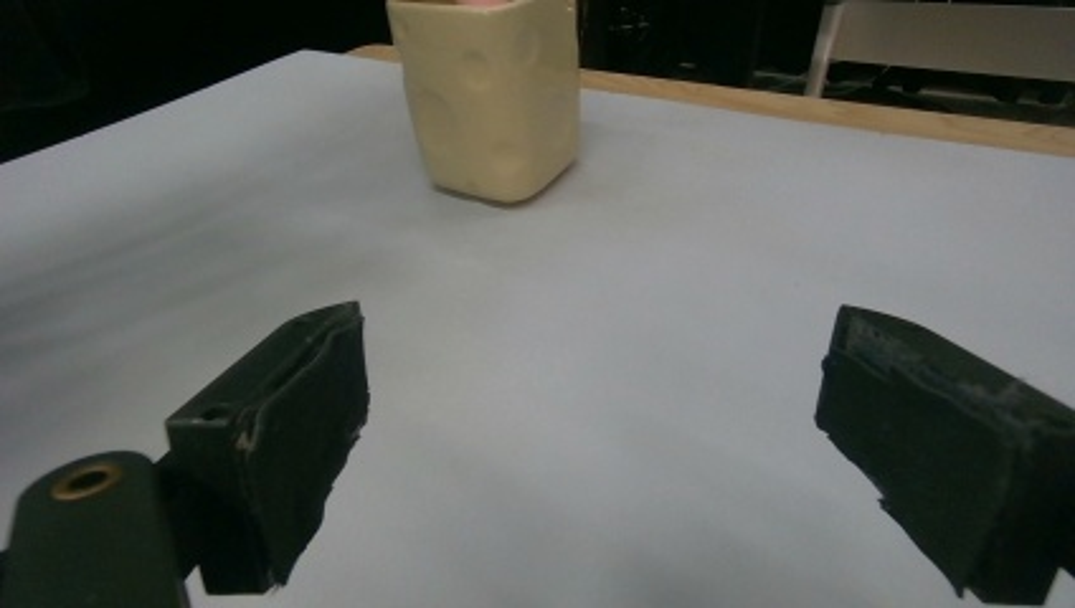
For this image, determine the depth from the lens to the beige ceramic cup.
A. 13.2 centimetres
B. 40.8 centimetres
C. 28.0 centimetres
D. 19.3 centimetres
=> C. 28.0 centimetres
